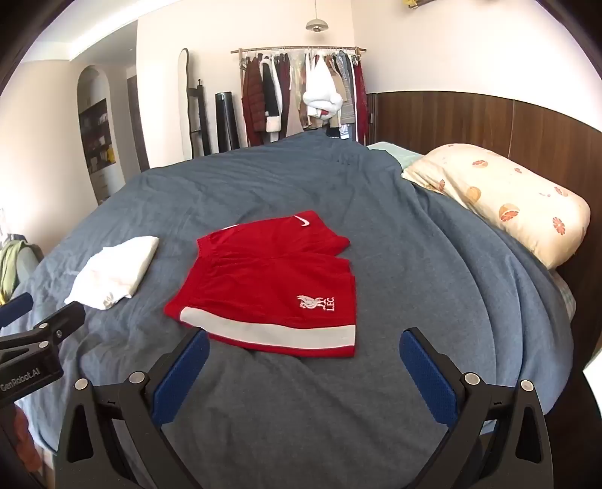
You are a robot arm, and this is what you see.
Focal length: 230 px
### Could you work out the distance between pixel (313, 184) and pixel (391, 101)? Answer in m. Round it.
approx 1.10 m

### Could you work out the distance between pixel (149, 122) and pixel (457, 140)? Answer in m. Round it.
approx 2.43 m

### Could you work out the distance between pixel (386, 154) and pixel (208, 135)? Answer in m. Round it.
approx 1.66 m

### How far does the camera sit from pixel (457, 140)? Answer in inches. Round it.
Roughly 31 in.

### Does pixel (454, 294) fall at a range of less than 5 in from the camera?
no

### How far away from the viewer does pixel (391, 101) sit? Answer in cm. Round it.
Maybe 122 cm.

